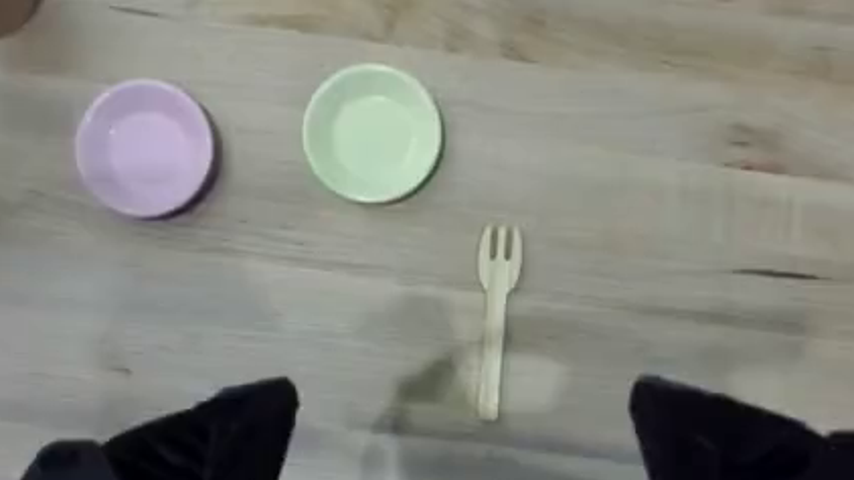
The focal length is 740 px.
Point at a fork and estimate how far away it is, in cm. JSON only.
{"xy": [500, 240], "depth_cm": 43.0}
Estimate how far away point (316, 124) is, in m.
0.425
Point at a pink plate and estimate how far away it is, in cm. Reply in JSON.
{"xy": [146, 140], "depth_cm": 43.0}
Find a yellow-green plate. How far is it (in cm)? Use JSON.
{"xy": [375, 128], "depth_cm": 42.9}
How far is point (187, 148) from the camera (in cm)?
42.8
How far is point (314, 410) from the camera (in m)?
0.435
